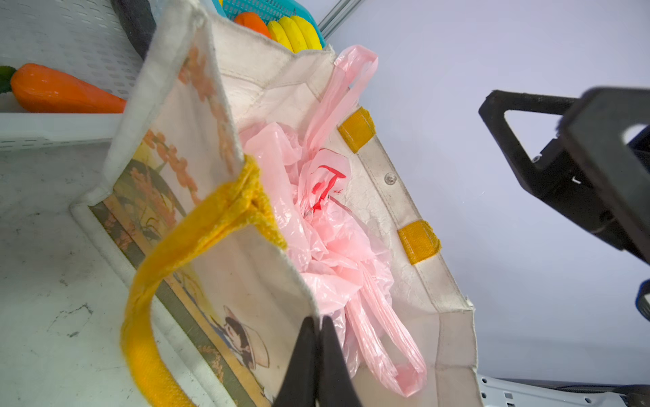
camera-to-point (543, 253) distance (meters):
0.492
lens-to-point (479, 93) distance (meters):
0.508
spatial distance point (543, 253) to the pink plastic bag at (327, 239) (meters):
0.570
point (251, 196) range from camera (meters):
0.076
